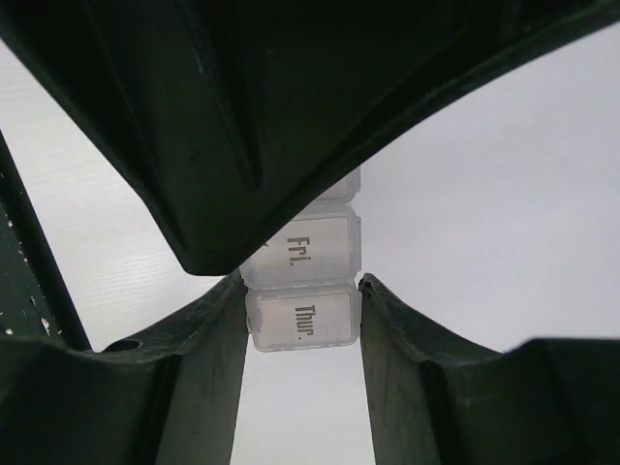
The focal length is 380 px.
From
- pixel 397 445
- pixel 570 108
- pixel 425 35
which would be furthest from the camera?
pixel 570 108

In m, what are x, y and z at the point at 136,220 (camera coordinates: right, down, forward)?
(-0.146, -0.010, 0.314)

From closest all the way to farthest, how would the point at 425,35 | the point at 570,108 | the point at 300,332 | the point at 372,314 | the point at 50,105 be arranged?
1. the point at 425,35
2. the point at 372,314
3. the point at 300,332
4. the point at 50,105
5. the point at 570,108

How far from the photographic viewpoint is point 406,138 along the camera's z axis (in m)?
0.341

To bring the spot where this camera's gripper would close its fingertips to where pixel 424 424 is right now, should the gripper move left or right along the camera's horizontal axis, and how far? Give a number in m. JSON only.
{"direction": "right", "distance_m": 0.021}

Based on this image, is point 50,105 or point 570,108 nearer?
point 50,105

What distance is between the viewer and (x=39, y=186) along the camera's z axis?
29.3 centimetres

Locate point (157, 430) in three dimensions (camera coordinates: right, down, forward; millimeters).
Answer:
(-27, 35, 66)

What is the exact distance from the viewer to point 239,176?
0.075 metres

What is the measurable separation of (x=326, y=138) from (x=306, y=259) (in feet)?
0.196

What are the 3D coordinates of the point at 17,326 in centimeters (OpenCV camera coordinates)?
(-24.8, 8.0, 31.7)

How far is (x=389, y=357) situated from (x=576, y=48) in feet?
1.332

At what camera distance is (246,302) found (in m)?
0.130

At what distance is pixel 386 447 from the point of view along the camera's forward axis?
0.091 m

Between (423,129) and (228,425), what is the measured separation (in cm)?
30.4

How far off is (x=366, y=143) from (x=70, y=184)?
30.9 cm

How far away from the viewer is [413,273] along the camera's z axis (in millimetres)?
380

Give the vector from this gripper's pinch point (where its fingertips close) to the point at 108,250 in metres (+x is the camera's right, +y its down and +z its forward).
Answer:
(-0.167, -0.003, 0.167)

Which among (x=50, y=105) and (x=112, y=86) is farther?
(x=50, y=105)

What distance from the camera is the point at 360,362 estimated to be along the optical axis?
1.300ft

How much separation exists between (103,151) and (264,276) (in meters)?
0.068

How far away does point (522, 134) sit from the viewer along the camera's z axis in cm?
36.3

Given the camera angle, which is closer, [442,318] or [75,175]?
[75,175]

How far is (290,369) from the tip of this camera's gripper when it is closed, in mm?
263

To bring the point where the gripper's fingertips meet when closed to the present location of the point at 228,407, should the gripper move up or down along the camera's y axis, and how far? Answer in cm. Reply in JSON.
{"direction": "down", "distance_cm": 3.3}

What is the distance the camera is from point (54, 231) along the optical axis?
0.304 m

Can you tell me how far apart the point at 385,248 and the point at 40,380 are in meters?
0.341
